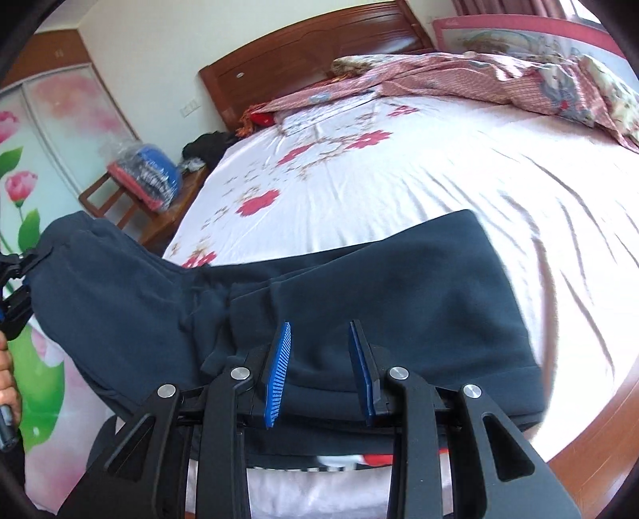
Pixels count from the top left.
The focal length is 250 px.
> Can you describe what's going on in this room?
This is a bedroom seen from a gripper-mounted camera, with the open black jaws pointing at a dark piece of clothing spread along the edge of a bed. The bed has a white sheet with red flowers, a crumpled patterned cover and a dark wooden headboard. On the left are floral-printed panels and a small wooden piece of furniture with a plastic-wrapped item on it.
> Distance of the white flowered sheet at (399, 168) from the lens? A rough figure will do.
39 centimeters.
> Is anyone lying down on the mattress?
No, there is nobody lying on the bed.
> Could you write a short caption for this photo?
A black gripper with blue pads faces a dark garment laid across a bed.
